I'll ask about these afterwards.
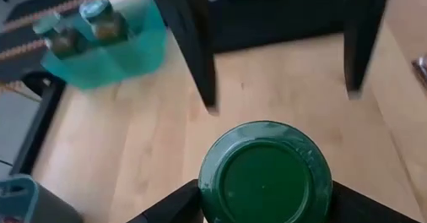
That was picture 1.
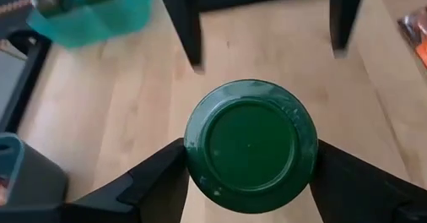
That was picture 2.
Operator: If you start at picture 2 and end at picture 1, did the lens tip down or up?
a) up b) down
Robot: a) up
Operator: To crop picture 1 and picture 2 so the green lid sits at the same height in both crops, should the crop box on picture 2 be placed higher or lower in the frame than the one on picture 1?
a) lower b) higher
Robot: b) higher
